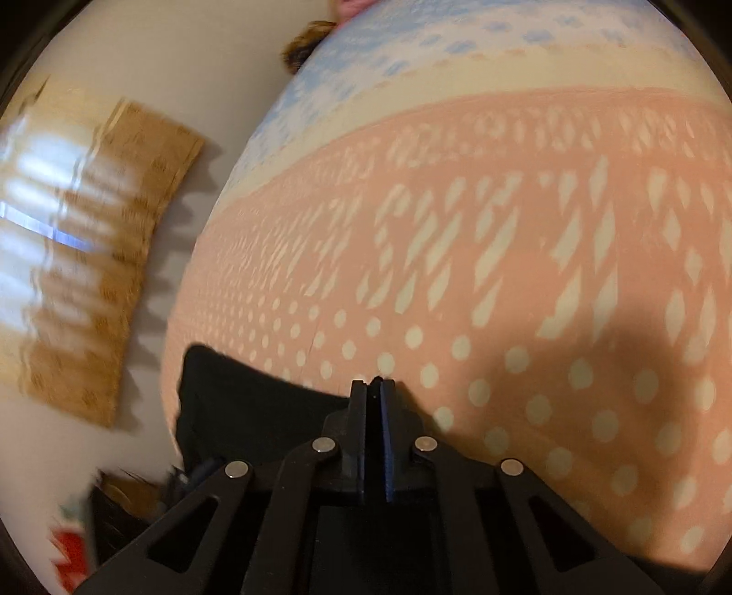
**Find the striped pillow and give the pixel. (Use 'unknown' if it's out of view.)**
unknown

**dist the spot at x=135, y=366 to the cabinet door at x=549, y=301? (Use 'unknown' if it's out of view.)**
unknown

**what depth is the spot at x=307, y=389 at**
0.169 meters.

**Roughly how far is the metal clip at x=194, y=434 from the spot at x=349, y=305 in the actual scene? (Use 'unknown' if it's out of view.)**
unknown

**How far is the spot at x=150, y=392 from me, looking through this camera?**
1.131 meters.

